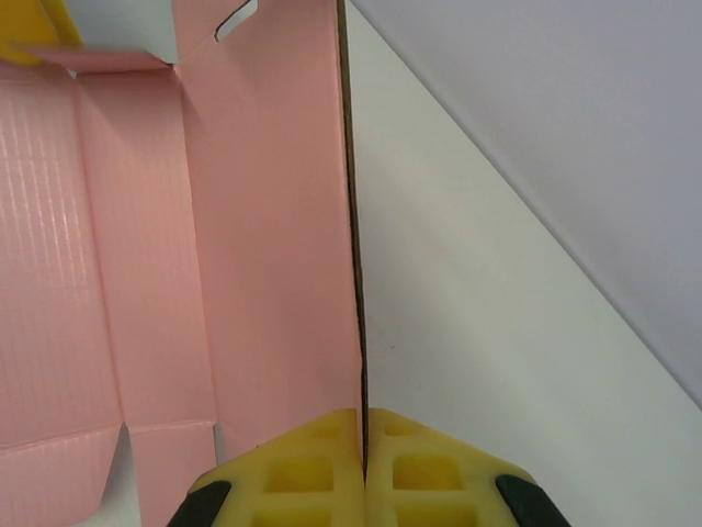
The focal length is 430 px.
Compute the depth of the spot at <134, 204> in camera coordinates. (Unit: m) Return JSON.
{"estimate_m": 0.138}
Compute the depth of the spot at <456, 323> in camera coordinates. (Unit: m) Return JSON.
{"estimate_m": 0.337}
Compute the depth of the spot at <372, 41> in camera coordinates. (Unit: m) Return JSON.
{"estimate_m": 0.482}
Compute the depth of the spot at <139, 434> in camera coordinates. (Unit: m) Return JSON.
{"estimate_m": 0.144}
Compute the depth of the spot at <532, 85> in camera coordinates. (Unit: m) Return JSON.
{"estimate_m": 0.429}
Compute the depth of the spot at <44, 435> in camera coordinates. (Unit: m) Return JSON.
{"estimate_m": 0.133}
